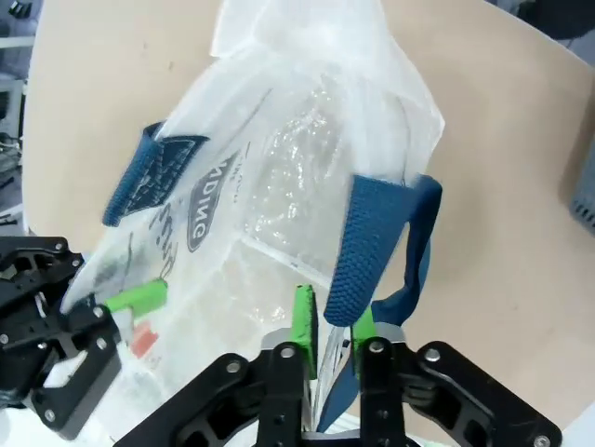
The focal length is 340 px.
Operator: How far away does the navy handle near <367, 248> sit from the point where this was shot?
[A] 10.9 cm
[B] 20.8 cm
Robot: [A] 10.9 cm
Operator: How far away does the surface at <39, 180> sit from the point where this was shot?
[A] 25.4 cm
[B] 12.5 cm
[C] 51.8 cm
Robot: [C] 51.8 cm
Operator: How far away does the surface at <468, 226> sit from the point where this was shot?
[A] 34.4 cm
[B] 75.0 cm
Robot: [A] 34.4 cm
